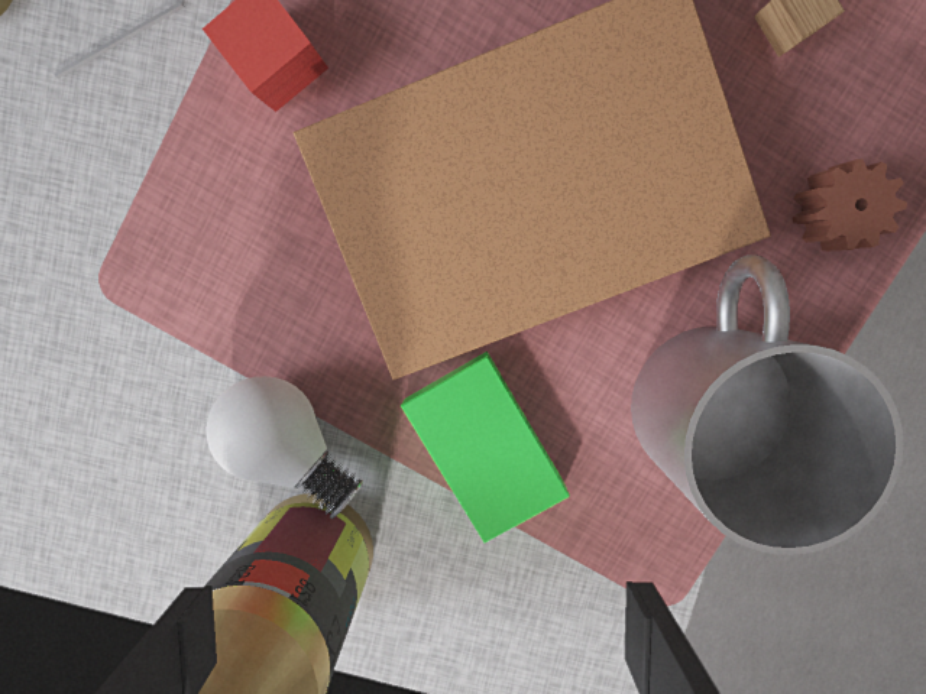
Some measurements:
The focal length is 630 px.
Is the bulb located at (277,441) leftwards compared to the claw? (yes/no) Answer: yes
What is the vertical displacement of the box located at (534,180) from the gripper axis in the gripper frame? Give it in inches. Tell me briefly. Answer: Target offset 4.8 inches up.
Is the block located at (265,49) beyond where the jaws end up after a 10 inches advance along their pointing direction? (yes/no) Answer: no
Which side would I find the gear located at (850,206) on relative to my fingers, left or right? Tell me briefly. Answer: Going by the photo, right.
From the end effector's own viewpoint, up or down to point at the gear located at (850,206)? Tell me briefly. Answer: Shift up.
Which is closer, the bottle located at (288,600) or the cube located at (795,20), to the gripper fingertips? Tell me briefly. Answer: Should be the bottle.
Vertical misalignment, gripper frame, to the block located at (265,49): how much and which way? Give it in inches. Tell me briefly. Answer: 7.2 inches up in the wrist view.
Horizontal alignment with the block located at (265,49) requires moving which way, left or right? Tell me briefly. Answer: Should be left.
